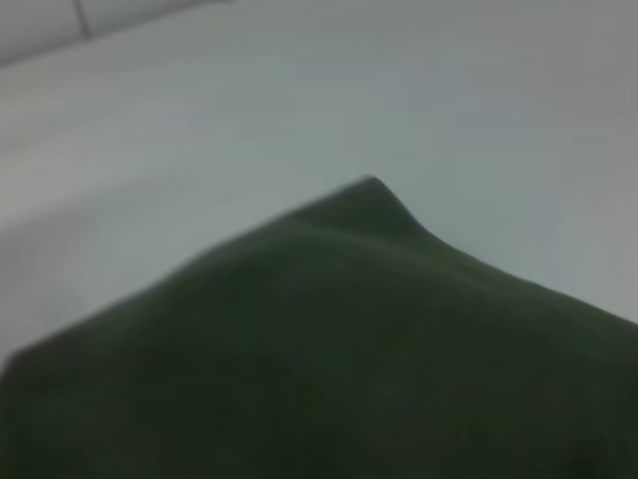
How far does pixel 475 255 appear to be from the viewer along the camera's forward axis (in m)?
0.396

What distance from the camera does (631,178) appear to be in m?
0.429

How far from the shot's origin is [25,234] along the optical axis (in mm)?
473

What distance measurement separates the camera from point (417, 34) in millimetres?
684

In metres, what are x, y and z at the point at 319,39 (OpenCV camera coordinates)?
(0.000, -0.189, 0.717)

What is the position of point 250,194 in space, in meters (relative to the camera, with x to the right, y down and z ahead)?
(-0.043, -0.028, 0.476)

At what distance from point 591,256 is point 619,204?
0.161ft

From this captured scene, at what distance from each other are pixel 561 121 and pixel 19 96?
484mm

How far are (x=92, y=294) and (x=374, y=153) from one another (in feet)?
0.674

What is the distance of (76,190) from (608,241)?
34.1 cm

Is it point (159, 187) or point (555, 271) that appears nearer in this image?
point (555, 271)

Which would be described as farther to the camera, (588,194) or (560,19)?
(560,19)

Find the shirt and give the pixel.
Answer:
[332,388]

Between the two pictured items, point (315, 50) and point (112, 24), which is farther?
point (112, 24)

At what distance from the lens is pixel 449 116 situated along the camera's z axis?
1.747 ft

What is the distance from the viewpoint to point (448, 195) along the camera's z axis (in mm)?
446

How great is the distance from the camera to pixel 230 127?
571 millimetres

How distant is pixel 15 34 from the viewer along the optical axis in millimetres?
828
